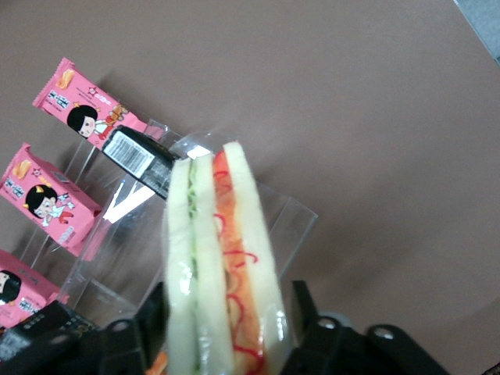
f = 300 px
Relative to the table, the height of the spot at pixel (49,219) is 0.066 m.
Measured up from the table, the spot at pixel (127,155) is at 0.143 m.
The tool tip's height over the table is 0.202 m.
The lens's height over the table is 0.354 m.
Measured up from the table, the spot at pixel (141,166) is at 0.143 m.
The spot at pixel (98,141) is 0.066 m above the table.
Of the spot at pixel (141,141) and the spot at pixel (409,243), the spot at pixel (141,141) is higher.
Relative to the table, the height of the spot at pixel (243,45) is 0.000 m.
